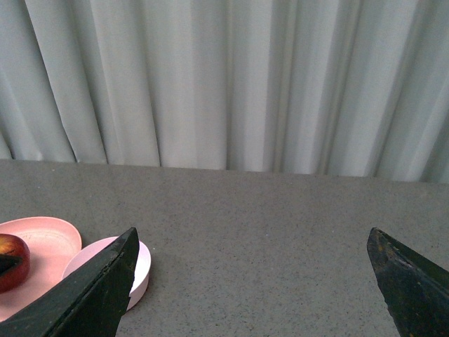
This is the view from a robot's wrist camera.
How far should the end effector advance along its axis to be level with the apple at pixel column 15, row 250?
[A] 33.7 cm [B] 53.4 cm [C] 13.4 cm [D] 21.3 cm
D
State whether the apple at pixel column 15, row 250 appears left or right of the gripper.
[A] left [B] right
A
